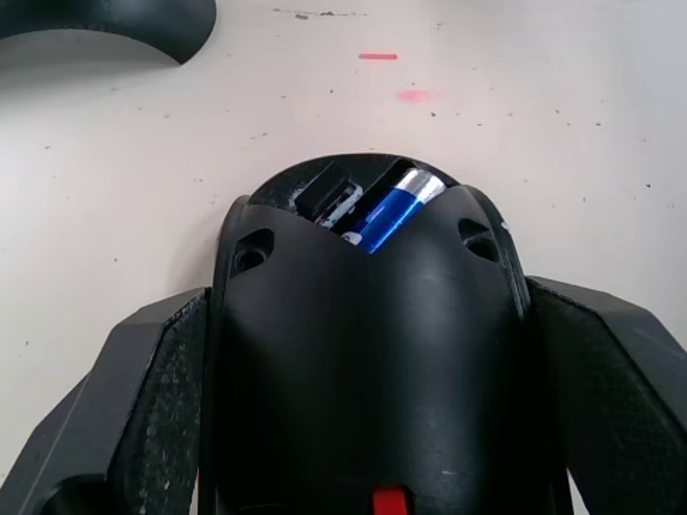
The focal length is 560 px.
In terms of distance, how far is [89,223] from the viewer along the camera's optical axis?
0.432 feet

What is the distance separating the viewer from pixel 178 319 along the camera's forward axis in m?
0.079

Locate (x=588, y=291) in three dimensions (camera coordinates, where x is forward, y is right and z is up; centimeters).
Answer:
(8.8, 3.8, -0.5)

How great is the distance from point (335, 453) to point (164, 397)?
0.087ft

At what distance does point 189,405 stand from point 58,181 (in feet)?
0.290

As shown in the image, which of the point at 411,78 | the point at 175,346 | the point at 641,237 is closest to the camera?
the point at 175,346

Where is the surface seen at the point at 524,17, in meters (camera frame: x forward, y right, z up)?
(0.168, 0.054, 0.072)

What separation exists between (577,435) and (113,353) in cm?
6.5

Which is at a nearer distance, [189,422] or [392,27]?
[189,422]

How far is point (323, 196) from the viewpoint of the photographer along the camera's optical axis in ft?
0.357

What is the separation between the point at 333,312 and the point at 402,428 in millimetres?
20

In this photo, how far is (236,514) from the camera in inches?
3.12

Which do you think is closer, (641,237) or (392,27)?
(641,237)

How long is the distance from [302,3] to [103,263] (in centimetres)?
10.6

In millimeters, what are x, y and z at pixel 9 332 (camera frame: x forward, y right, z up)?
(117, -73, -16)

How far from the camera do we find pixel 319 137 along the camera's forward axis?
146 mm

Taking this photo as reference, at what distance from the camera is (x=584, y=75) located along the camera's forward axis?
0.154m

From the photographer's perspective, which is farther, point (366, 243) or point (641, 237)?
point (641, 237)

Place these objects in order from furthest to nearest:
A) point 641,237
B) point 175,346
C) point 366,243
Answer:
1. point 641,237
2. point 366,243
3. point 175,346

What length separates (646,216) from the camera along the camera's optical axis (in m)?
0.129

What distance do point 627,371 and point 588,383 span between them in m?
0.011

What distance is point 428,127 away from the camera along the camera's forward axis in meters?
0.147

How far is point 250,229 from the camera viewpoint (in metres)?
0.102
